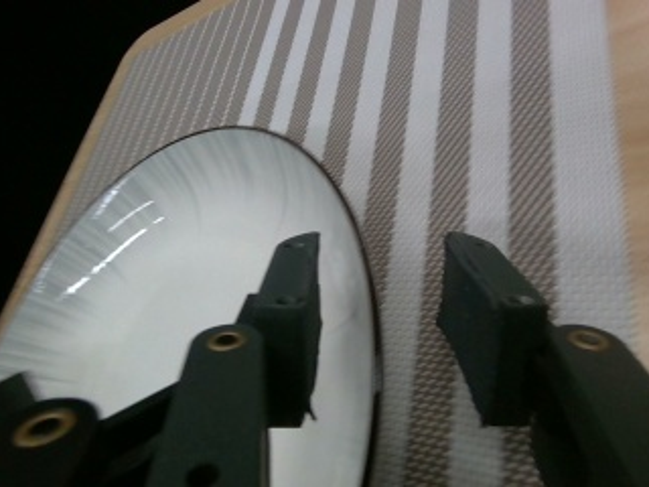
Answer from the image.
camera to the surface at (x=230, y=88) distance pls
Approximately 228 mm.
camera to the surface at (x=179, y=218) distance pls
Approximately 181 mm.
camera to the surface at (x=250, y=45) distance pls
Approximately 233 mm.
